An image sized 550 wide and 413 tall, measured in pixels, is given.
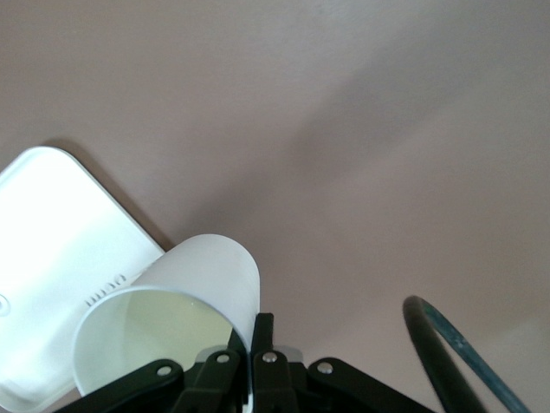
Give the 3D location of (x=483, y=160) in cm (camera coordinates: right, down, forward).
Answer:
(20.5, -4.6, 32.6)

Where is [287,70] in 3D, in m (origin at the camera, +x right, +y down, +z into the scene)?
(0.012, -0.122, 0.301)

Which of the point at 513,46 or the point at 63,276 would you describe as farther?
the point at 63,276

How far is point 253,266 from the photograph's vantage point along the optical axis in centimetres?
19.4

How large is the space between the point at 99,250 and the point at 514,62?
441 mm

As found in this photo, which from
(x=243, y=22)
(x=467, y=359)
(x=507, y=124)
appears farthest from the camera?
(x=467, y=359)

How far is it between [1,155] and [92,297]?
6.68 inches

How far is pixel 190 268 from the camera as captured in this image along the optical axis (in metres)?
0.136

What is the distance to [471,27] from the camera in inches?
11.38

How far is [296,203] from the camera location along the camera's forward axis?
341 mm

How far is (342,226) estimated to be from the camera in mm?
349

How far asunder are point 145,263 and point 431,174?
30.9cm

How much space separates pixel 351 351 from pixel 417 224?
0.575 ft

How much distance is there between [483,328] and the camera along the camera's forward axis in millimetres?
390

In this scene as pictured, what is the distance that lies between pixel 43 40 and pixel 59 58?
18 millimetres

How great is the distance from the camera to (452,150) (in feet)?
1.061

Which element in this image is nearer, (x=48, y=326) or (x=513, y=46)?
(x=513, y=46)

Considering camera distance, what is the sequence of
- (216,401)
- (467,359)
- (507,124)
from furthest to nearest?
(467,359), (507,124), (216,401)

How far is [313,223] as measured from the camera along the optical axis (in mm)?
348

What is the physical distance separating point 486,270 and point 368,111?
222 mm

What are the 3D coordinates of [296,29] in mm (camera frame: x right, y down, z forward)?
(19, -153, 291)

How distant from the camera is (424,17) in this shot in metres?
0.287

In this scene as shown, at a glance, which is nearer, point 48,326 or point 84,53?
point 84,53
